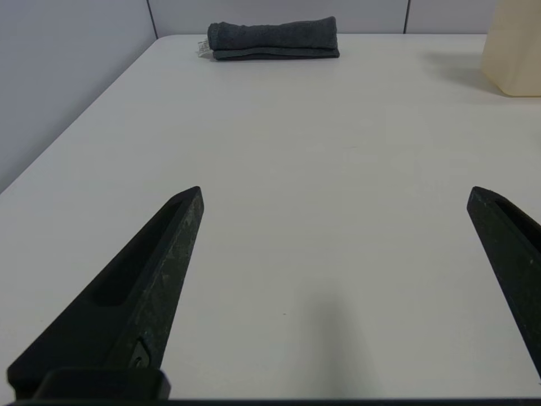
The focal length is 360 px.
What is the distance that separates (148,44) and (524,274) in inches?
24.60

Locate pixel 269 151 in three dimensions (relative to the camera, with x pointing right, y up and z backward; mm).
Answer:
(0, 45, -322)

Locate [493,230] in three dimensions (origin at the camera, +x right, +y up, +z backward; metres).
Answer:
(0.066, -0.008, -0.101)

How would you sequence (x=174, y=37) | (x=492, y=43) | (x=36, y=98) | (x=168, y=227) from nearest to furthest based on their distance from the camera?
(x=168, y=227) < (x=36, y=98) < (x=492, y=43) < (x=174, y=37)

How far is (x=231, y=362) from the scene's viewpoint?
0.587ft

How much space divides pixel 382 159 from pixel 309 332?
0.559ft

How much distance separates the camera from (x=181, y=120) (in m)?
0.38

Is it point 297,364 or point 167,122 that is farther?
point 167,122

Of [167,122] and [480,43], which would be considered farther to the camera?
[480,43]

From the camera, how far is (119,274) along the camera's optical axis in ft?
0.28

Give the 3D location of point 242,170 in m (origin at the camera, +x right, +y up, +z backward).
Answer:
(-0.022, 0.026, -0.302)

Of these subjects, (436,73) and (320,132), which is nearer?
(320,132)

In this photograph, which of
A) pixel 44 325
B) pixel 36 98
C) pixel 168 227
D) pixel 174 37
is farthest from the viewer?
pixel 174 37

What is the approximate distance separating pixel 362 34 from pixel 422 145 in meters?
0.33

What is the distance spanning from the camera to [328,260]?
0.22 m

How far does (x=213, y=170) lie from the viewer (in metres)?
0.31

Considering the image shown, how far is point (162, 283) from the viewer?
0.285ft

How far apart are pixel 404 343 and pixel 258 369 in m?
0.07

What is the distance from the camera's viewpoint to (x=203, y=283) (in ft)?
0.71

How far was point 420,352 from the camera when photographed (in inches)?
6.80

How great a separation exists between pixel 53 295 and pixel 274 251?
0.13 metres

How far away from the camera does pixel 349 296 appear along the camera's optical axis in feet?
0.66

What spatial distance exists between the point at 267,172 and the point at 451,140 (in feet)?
0.56
